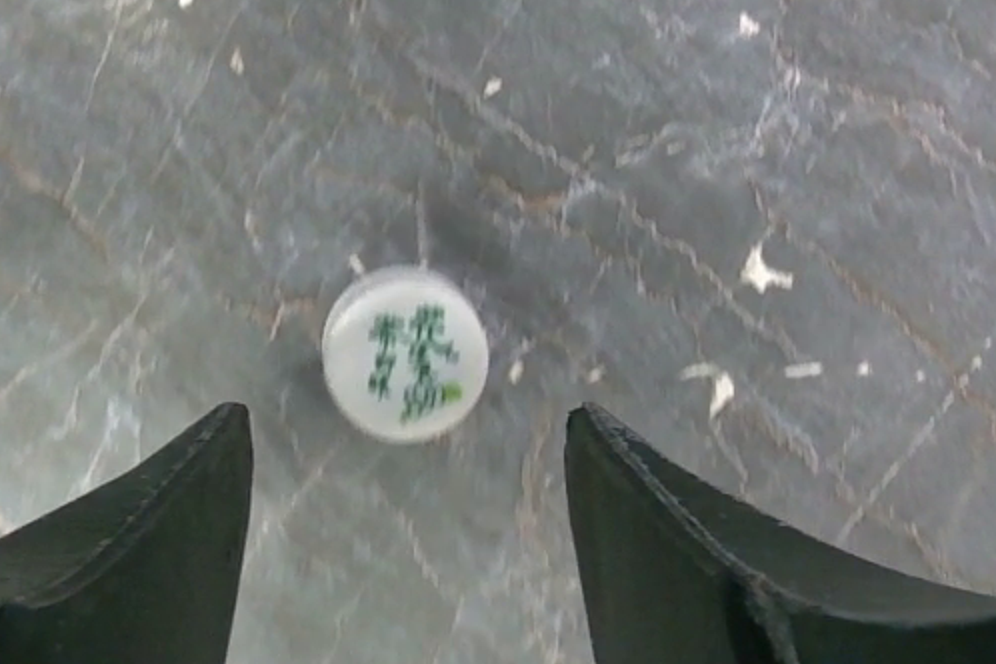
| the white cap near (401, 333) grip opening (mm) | 29 |
